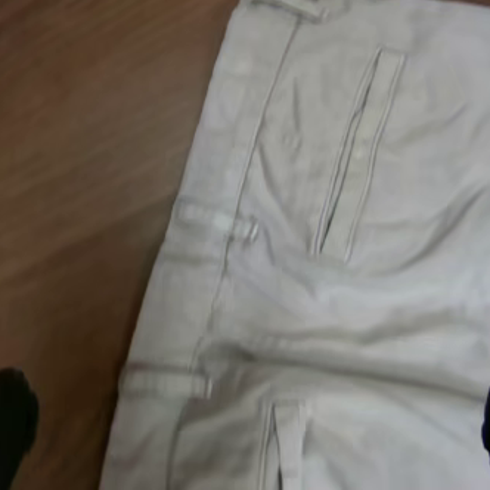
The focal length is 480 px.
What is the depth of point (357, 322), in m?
0.312
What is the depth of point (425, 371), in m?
0.315
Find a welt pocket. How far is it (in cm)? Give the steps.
Pixel: (352, 174)
Edges: (329, 257), (386, 49)
Apparent span = √((386 − 329)² + (257 − 49)²) = 216 px
Real span ≈ 14.7 cm
Distance from the camera = focal length × real span / apparent span = 480 × 14.7 / 216 = 32.7 cm
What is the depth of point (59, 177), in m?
0.297
